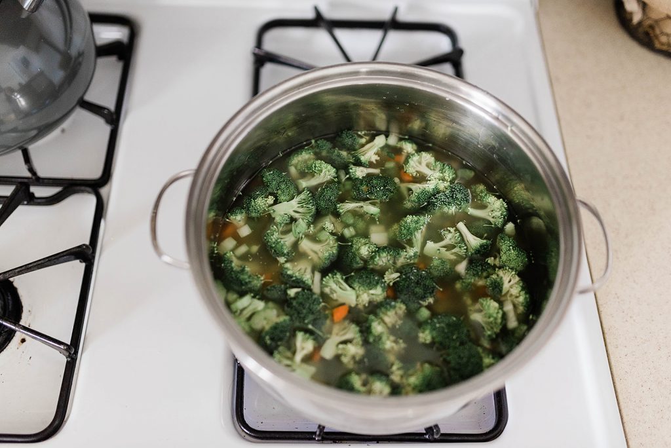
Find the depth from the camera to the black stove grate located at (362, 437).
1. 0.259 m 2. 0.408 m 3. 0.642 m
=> 3
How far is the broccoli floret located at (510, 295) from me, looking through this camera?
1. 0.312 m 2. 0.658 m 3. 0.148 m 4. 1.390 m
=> 2
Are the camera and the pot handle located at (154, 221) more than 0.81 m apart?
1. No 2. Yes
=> 1
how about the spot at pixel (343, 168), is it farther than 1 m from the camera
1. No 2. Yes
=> 1
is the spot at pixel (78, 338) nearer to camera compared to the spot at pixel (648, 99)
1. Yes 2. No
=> 1
